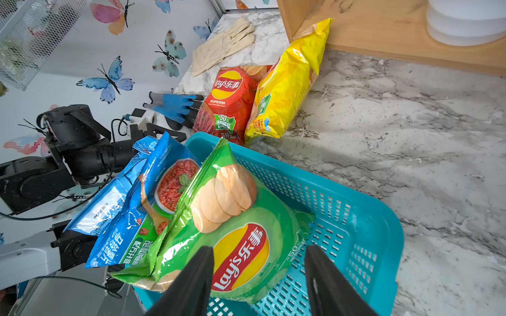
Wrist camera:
To move the teal basket at (357, 233) off the picture by the shortest route, should it be slid left or right? Answer: Right.
Suppose the picture is rotated 270 degrees counterclockwise. Is the teal basket at (357, 233) then in the top or bottom half? Answer: Bottom.
